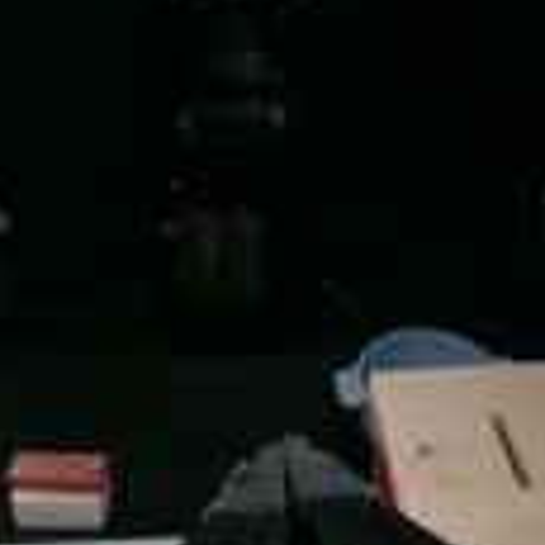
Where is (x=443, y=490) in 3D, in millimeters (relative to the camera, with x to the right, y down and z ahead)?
(104, 99, 444)

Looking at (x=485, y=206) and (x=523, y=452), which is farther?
(x=485, y=206)

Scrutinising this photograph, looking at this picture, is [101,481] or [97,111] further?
[97,111]

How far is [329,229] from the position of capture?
0.969 m

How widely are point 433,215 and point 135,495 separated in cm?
53.6

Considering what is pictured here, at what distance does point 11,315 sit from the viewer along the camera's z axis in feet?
2.608

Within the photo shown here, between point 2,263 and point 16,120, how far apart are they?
0.127 m

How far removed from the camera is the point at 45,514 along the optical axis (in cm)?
57.3

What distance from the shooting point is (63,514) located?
572mm

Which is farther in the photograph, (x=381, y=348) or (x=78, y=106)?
(x=78, y=106)

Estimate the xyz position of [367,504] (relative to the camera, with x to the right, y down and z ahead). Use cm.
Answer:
(1.4, 2.6, 10.8)

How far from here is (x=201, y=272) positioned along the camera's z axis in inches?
29.05

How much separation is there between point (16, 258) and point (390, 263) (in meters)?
0.452

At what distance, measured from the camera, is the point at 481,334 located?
31.62 inches

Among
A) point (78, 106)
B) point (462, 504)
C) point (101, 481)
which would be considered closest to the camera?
point (462, 504)

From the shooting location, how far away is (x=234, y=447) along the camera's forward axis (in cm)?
65.1

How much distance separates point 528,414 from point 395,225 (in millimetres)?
489

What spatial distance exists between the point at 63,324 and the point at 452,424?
0.459 meters

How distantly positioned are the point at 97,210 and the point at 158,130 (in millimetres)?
112

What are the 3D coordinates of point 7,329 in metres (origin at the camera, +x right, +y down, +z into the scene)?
(-0.286, 0.046, 0.790)

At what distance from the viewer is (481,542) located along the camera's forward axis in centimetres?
41.4

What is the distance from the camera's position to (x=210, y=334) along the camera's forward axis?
75.7 centimetres

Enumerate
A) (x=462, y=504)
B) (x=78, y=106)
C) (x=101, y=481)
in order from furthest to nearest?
(x=78, y=106), (x=101, y=481), (x=462, y=504)
